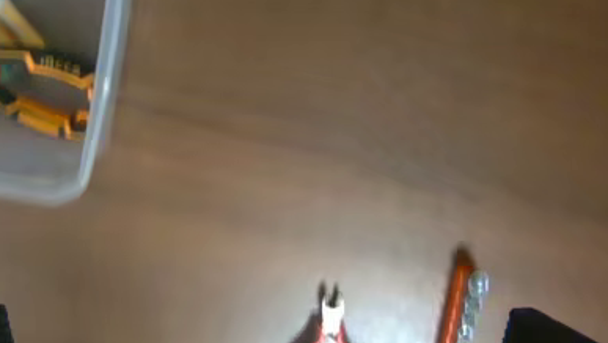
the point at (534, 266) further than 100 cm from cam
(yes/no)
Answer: no
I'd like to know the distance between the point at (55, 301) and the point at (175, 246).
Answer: 10.4 cm
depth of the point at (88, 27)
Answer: 34.5 cm
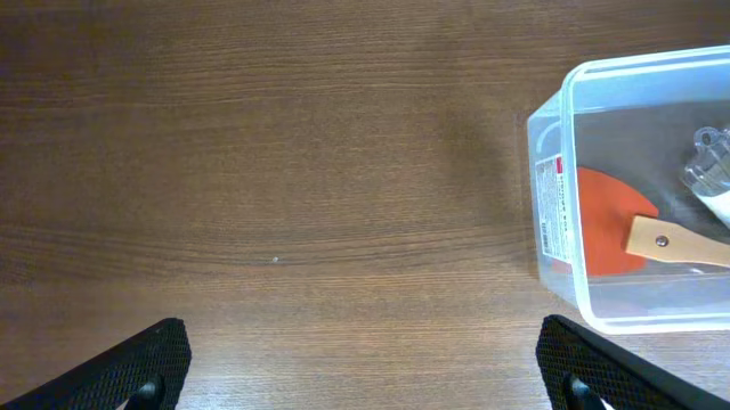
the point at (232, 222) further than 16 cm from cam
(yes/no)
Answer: yes
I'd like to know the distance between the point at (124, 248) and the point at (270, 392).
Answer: 20.6 cm
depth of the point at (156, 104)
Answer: 37.4 cm
